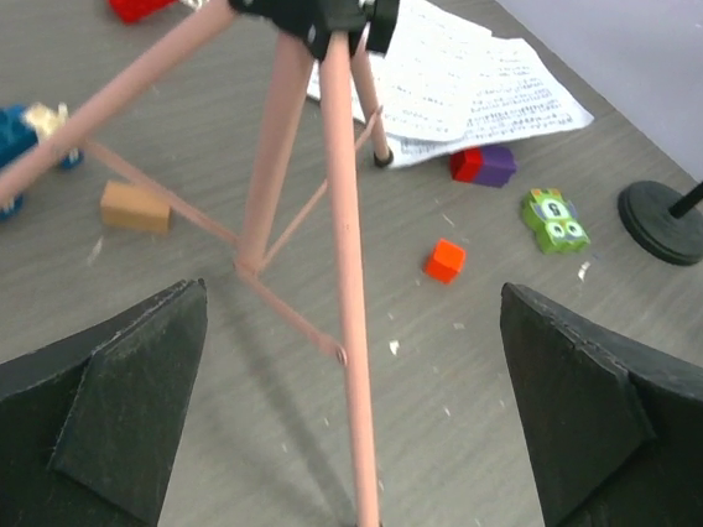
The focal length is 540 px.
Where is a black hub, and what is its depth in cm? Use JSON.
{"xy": [672, 239], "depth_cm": 58.4}
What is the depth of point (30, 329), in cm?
35.7
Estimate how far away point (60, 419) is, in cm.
7.8
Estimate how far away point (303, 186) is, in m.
0.50
